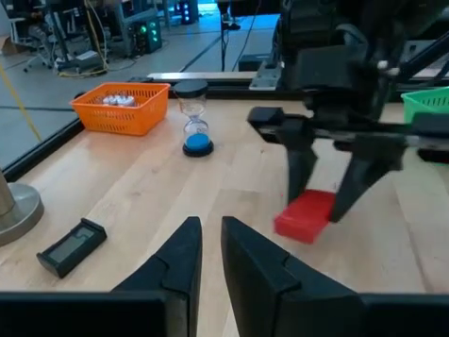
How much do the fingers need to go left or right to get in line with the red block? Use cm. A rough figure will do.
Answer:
9 centimeters to the right
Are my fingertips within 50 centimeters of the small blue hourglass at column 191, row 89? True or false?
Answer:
true
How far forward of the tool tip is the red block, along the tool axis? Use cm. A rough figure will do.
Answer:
12 centimeters
